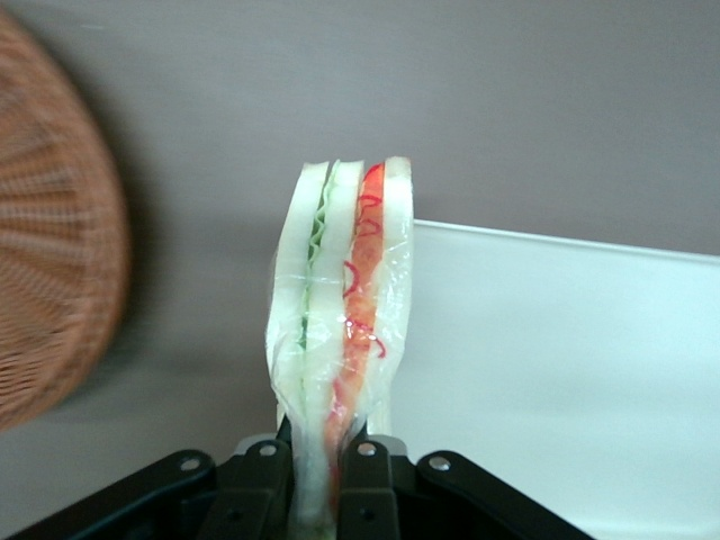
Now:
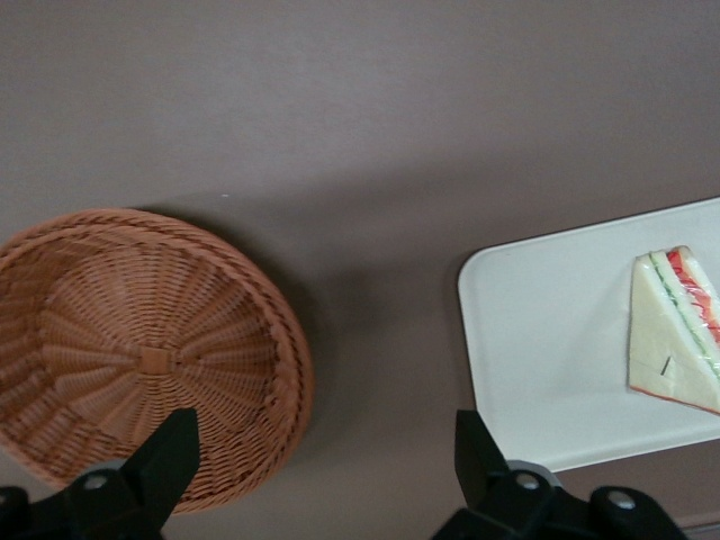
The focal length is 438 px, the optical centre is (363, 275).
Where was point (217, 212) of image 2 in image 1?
[77, 45]
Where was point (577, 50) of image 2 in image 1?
[586, 16]
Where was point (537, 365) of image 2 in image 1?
[425, 390]
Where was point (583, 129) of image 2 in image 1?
[563, 117]
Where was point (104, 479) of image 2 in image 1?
on the gripper
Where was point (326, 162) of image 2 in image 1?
[243, 36]
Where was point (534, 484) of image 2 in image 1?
on the gripper
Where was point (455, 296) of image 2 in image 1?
hidden
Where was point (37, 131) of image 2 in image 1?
out of view
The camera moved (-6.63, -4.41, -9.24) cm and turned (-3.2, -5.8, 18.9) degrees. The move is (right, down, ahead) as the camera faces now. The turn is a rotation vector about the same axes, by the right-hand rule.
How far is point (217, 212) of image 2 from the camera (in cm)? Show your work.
Match in image 1: (77, 45)
Lens distortion: small
Corrected for the turn = (77, 45) rotated by (3.2, 5.8, -18.9) degrees = (71, 125)
Shift in x = 71 - 217 = -146 px
Pixels from centre = 71 - 363 = -292 px
Depth = (focal length * move right - pixels from centre * move ahead) / shift = (438 * (-6.63) - (-292) * (-9.24)) / (-146) = (-2903.94 - 2698.08) / (-146) = -5602.02 / (-146) = 38.4 cm
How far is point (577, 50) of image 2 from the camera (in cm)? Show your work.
Match in image 1: (586, 16)
Lens distortion: small
Corrected for the turn = (586, 16) rotated by (3.2, 5.8, -18.9) degrees = (543, -104)
Shift in y = -104 - 50 = -154 px
Pixels from centre = -104 - 275 = -379 px
Depth = (focal length * move down - pixels from centre * move ahead) / shift = (438 * (-4.41) - (-379) * (-9.24)) / (-154) = (-1931.58 - 3501.96) / (-154) = -5433.54 / (-154) = 35.3 cm
